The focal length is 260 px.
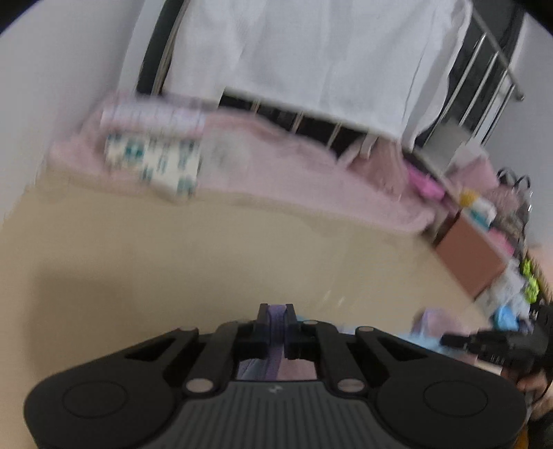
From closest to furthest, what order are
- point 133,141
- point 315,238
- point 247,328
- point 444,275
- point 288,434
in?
point 288,434 < point 247,328 < point 133,141 < point 315,238 < point 444,275

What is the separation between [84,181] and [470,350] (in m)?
0.591

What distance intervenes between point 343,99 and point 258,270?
536 mm

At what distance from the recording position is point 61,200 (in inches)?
9.47

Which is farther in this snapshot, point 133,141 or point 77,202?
point 133,141

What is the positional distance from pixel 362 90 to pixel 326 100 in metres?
0.106

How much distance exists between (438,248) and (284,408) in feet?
2.288

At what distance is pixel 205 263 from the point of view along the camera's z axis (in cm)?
27.2

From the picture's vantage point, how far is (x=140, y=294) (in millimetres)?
210

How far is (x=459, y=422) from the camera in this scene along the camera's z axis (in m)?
0.037

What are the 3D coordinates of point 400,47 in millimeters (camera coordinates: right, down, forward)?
(338, -552, 474)

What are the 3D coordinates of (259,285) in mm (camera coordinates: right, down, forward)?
(-19, 40, 280)

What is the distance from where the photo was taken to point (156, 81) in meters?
0.486

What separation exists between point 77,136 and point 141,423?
0.475 metres

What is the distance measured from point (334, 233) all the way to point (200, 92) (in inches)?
16.55

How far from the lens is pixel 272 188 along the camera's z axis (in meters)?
0.437

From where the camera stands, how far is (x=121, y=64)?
451mm

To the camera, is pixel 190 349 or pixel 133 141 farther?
pixel 133 141

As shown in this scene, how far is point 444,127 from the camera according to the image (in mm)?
716

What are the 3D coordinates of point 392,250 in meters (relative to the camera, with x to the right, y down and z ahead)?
(0.237, 0.002, 0.489)

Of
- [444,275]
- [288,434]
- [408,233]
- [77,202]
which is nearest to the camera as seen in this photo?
[288,434]

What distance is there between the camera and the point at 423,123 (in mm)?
648
